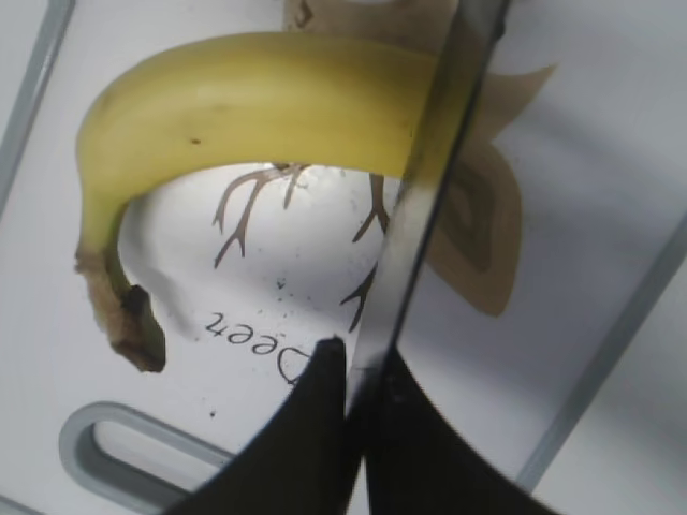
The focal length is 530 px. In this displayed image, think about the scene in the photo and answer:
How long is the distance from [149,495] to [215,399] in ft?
0.172

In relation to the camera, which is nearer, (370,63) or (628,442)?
(370,63)

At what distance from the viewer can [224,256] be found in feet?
0.611

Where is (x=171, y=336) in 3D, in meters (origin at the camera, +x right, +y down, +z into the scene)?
(-0.064, 0.036, 0.194)

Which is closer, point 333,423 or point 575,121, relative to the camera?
point 333,423

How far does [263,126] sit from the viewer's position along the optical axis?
0.144 meters

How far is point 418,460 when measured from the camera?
2.89 inches

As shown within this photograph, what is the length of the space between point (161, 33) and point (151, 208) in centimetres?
5.8

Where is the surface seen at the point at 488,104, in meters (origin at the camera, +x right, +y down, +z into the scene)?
(0.046, -0.043, 0.170)

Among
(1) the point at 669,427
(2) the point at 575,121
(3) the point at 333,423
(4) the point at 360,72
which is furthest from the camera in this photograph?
(1) the point at 669,427

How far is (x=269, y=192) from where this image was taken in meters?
0.180

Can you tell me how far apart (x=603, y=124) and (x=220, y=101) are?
120 millimetres

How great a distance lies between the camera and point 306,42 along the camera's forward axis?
14.4cm

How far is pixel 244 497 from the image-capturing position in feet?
0.209

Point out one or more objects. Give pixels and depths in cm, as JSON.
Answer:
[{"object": "banana", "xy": [259, 107], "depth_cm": 14.2}]

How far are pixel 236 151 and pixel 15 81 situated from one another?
9.0 cm

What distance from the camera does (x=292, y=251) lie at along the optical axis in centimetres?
18.4

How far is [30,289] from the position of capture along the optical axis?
7.61 inches
